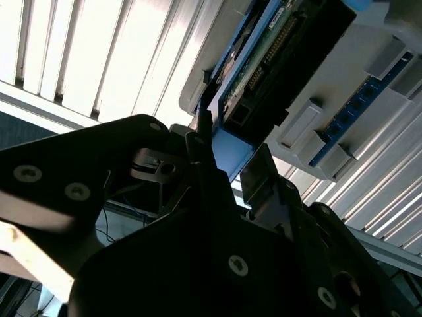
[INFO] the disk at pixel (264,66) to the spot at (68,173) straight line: 8.8 centimeters
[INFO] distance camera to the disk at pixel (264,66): 11.5 centimeters
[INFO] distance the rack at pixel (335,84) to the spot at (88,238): 26.7 centimeters
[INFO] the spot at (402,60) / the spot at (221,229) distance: 25.1 centimeters
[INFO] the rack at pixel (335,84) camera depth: 26.2 centimeters
